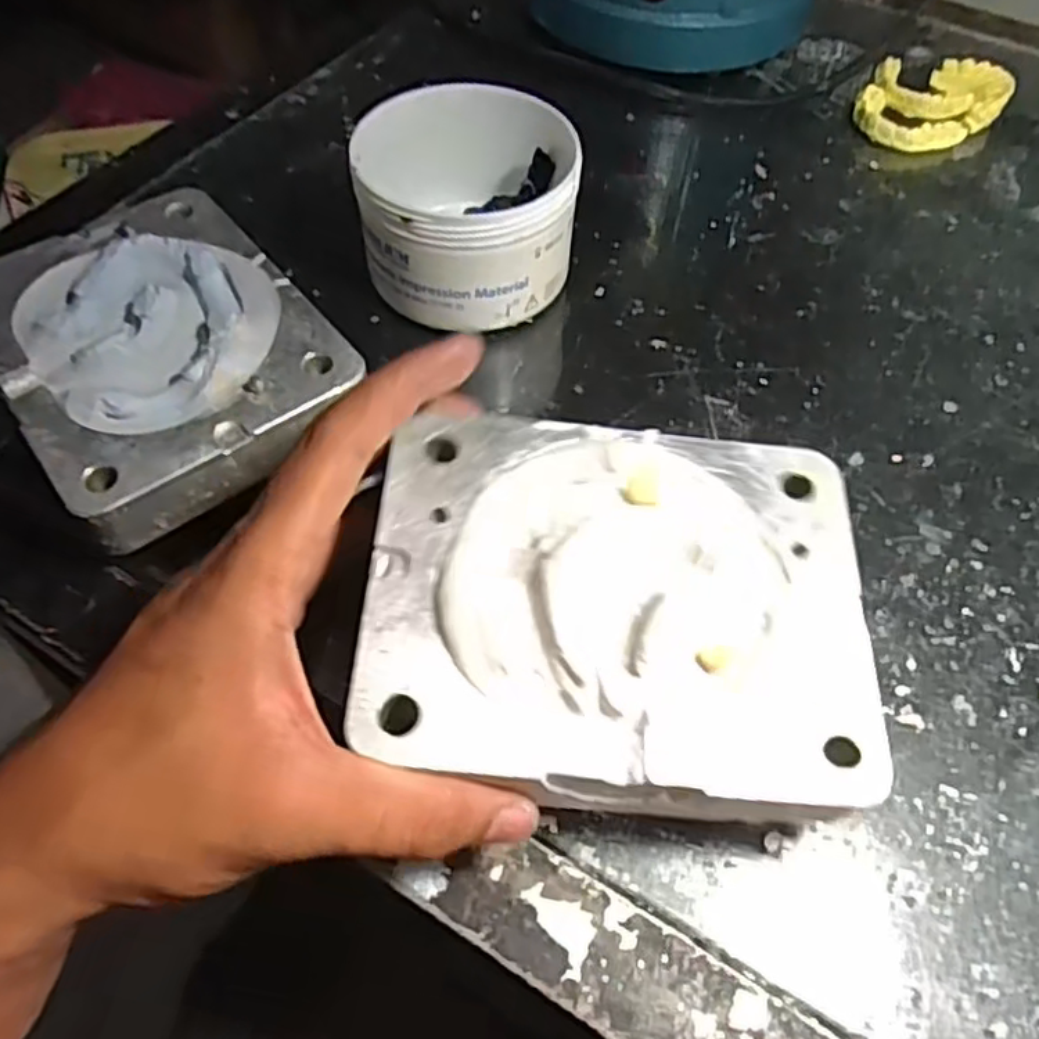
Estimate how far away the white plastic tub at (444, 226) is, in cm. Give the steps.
Edge pixels: (465, 83), (465, 333)
Real size: about 10.8 cm
Apparent size = 333 - 83 = 250 px
Focal length: about 830 px
Distance = focal length * real size / apparent size = 830 * 10.8 / 250 = 35.9 cm
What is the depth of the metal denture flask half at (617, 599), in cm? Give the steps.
Edge pixels: (343, 714), (885, 714)
Real size: about 15.3 cm
Apparent size = 885 - 343 = 542 px
Distance = focal length * real size / apparent size = 830 * 15.3 / 542 = 23.4 cm
